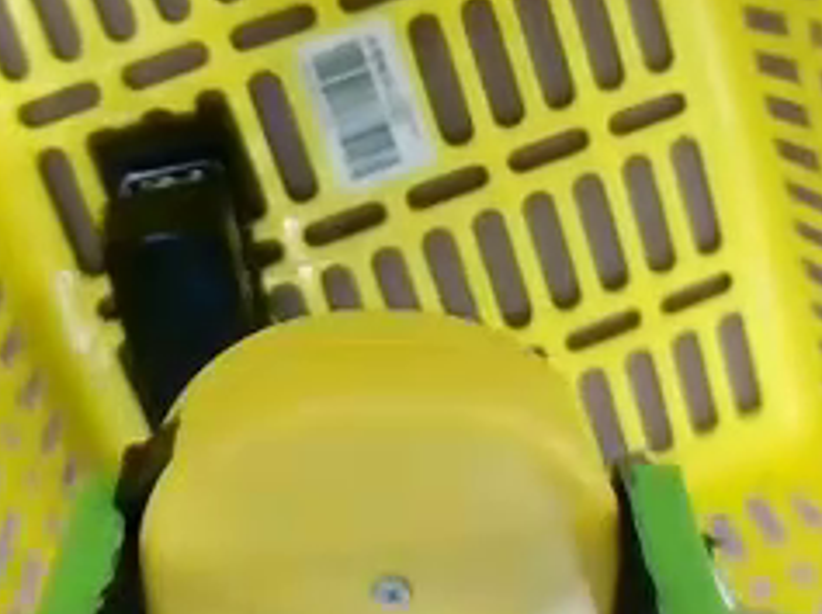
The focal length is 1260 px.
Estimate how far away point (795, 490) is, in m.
0.305
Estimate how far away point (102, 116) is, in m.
0.286
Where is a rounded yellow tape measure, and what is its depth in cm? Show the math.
Pixel: (379, 567)
Endpoints: (140, 535), (615, 535)
Span in the image = 615 − 140 = 475 px
Physical span ≈ 5.1 cm
Distance = focal length × physical span / span in the image = 1260 × 5.1 / 475 = 13.5 cm
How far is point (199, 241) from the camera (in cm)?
26.3
